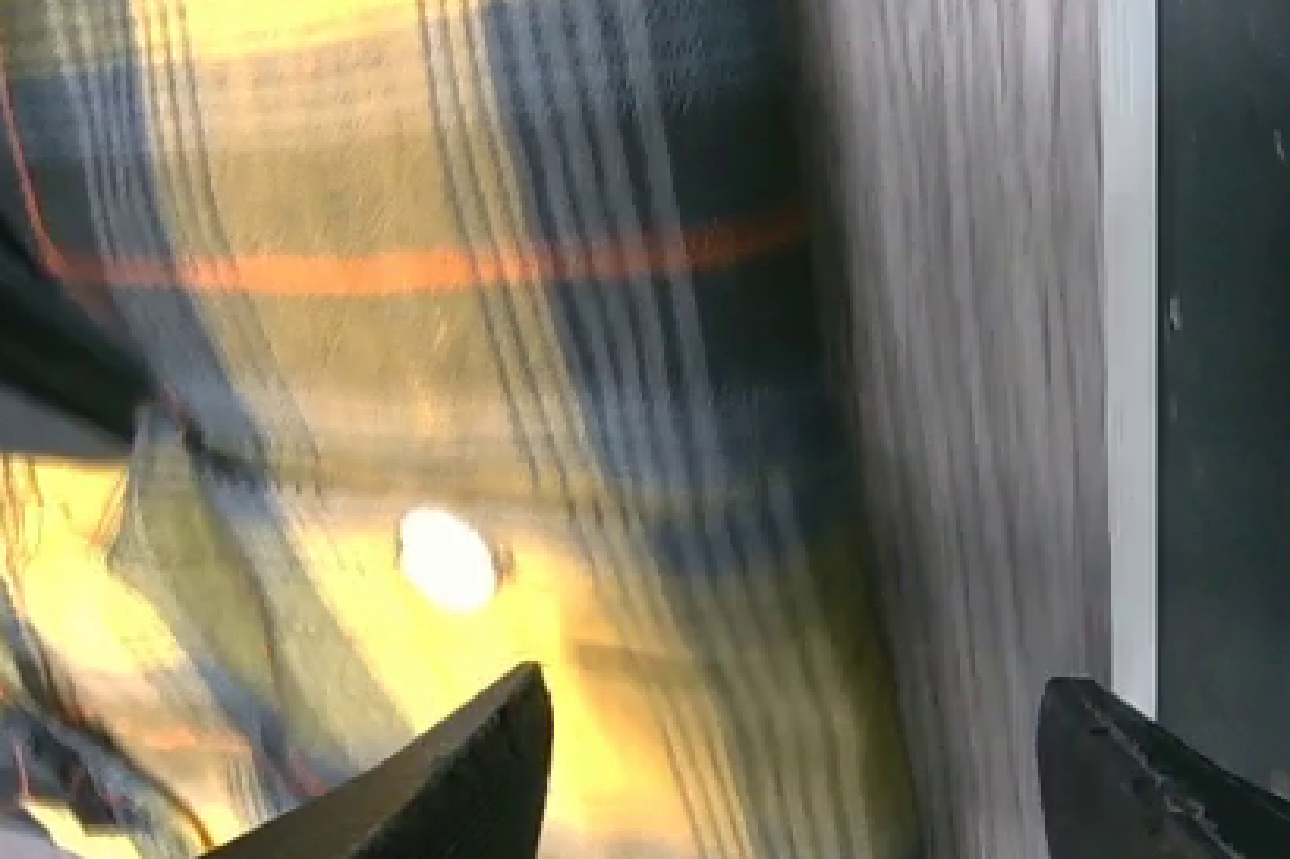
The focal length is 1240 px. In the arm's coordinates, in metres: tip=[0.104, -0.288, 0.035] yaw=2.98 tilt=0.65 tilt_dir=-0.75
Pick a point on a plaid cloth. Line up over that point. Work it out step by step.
Plaid cloth: pixel (379, 95)
Spot straight below the gripper: (880, 629)
Error right in the image ≈ -0.059 m
Error up in the image ≈ 0.064 m
Image right, in the arm's axes = (cos(yaw), sin(yaw)) = (cos(2.98), sin(2.98)) = (-0.987, 0.161)
Image up, in the arm's axes = (-sin(yaw), cos(yaw)) = (-0.161, -0.987)
Move = error right * image right + error up * image up = -0.059 * (-0.987, 0.161) + 0.064 * (-0.161, -0.987) = (0.048, -0.073) m
New position = tip + move = (0.104, -0.288) + (0.048, -0.073) = (0.152, -0.361) m
Distance to move = sqrt(0.048^2 + (-0.073)^2) = 0.087 m
Lined up before the move (within 0.02 m)? 0.087 >= 0.02, so no
